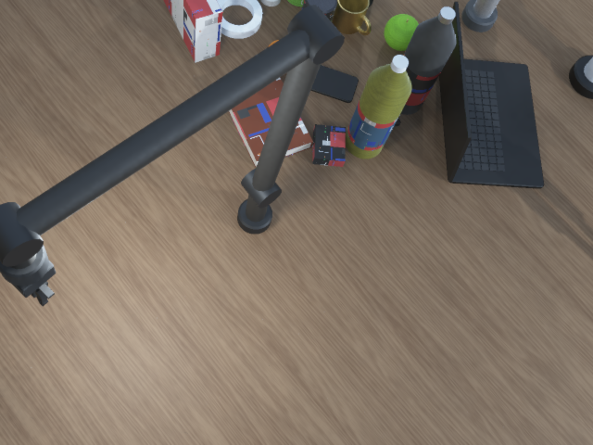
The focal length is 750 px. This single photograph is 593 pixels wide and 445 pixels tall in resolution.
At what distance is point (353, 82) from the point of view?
1.716 m

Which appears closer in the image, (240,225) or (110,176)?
(110,176)

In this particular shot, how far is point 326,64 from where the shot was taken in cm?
173.5

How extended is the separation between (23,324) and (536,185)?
1121 millimetres

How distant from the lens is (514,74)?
1785 millimetres

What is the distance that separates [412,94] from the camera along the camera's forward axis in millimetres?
1633

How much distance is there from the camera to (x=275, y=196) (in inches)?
55.81

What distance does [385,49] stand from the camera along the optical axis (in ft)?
5.822

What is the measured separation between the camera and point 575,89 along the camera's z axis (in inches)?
70.82

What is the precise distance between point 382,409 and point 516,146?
68.5cm

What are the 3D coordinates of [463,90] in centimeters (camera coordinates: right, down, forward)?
(33.7, -26.6, 150.6)

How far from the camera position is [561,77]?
1.816m

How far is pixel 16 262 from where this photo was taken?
0.924 m

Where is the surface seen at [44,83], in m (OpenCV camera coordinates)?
(-0.542, -0.299, 1.615)

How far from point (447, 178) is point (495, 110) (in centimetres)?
21.9

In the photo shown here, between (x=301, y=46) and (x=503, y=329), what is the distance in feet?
2.726

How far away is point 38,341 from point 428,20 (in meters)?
0.980

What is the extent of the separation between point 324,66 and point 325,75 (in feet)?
0.104

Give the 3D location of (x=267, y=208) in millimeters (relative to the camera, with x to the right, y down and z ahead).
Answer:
(-58, -29, 1498)
